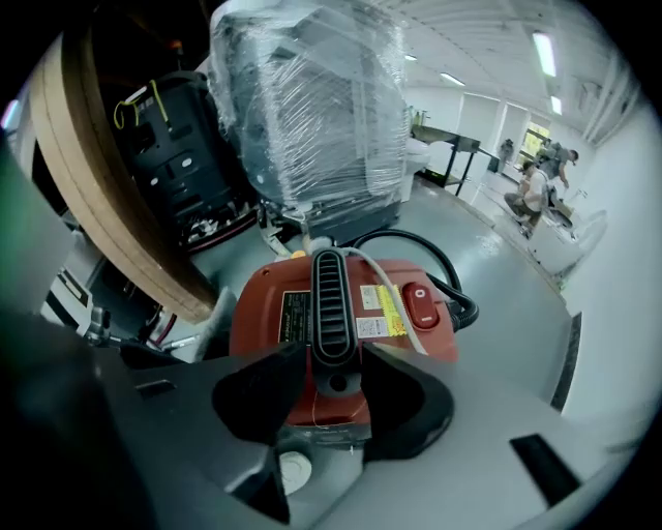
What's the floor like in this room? It's a smooth, grey, slightly shiny floor.
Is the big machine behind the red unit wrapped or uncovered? It's wrapped in clear plastic film.
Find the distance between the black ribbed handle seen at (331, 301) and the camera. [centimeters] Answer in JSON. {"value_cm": 11.7}
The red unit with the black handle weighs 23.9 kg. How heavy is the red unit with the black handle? 23.9 kg
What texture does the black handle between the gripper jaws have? It has a row of raised ribs with grooves between them.
